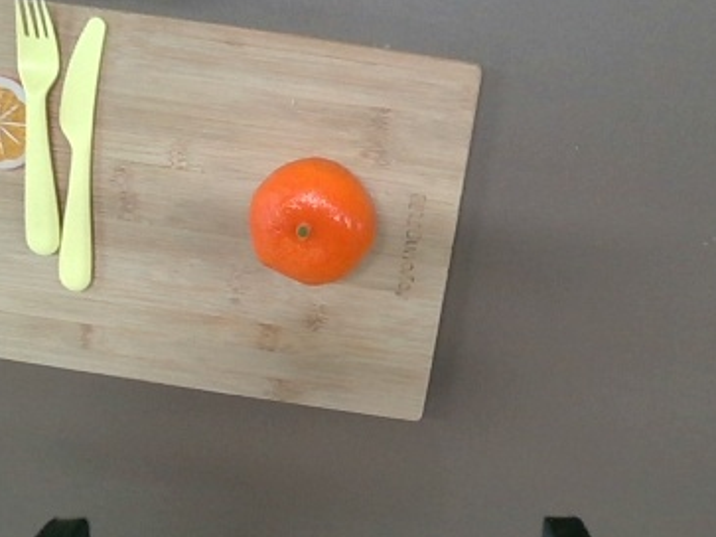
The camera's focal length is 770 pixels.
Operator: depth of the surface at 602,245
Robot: 49.1 centimeters
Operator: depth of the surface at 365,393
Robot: 51.3 centimeters
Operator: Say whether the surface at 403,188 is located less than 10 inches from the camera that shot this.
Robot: no
